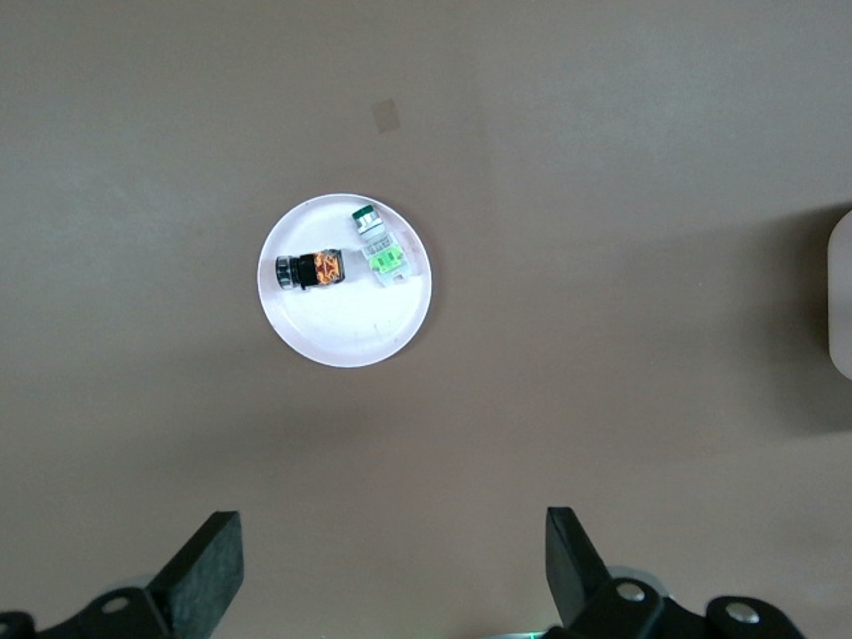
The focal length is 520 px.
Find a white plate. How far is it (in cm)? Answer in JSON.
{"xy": [353, 322], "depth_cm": 57.0}
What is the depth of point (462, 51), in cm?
51.5
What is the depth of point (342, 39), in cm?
51.6
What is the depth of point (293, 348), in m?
0.567
